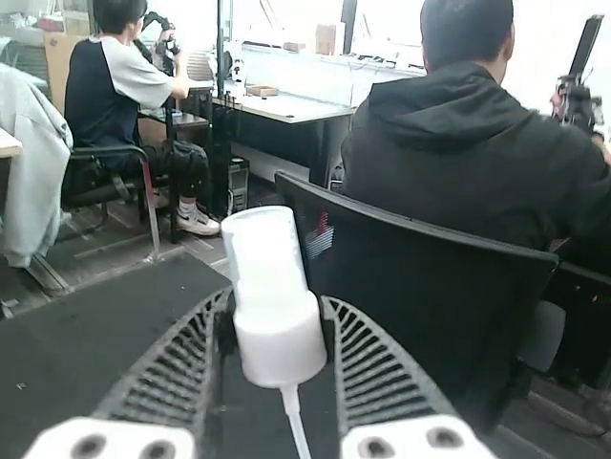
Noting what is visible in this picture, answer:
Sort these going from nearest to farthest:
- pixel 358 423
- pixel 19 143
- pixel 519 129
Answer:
pixel 358 423 < pixel 519 129 < pixel 19 143

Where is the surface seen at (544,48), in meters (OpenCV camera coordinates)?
(0.928, -0.669, 1.655)

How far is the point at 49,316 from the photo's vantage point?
24.82 inches

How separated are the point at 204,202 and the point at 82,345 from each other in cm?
160.8

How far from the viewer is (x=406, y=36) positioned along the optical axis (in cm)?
214.2

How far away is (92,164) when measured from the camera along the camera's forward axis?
65.37 inches

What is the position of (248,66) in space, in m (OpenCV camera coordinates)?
(-0.323, -0.975, 2.691)

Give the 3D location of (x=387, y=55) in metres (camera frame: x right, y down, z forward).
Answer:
(0.440, -0.857, 2.220)

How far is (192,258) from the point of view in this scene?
78.3 centimetres

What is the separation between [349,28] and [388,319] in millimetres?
1962

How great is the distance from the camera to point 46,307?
651 millimetres

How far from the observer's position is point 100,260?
187.9cm

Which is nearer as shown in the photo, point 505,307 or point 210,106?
point 505,307

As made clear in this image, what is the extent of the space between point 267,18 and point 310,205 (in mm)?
2183

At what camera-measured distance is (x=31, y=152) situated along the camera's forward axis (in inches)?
54.96

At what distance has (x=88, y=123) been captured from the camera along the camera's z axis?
1.695m

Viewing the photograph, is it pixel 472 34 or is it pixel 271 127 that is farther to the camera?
pixel 271 127

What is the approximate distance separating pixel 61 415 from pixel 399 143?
0.577 m

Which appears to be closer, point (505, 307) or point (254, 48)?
point (505, 307)

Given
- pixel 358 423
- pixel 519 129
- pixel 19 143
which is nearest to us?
pixel 358 423

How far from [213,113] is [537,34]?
4.816 ft

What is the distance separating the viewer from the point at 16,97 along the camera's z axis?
52.90 inches

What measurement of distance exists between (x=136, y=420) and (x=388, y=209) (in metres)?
0.652
